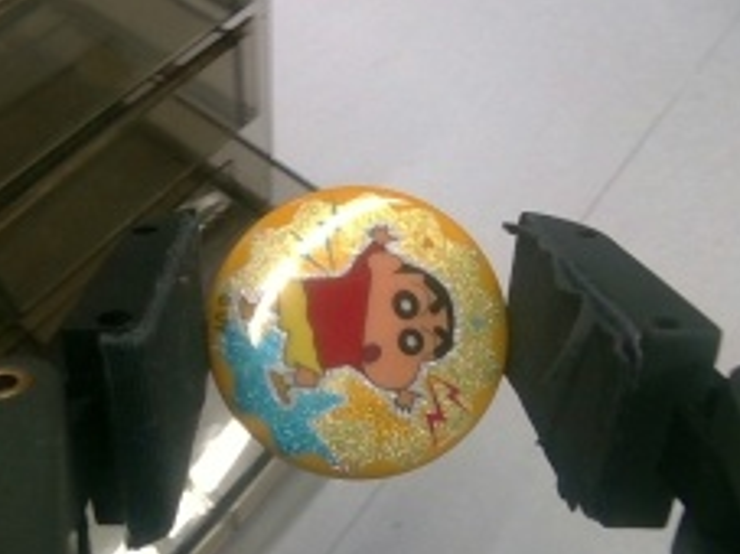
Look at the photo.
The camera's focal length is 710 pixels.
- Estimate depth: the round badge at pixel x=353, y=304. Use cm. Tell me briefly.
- The camera is separated from the round badge at pixel x=353, y=304 by 9.3 centimetres.
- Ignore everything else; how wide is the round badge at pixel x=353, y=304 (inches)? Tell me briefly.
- The breadth of the round badge at pixel x=353, y=304 is about 1.5 inches.
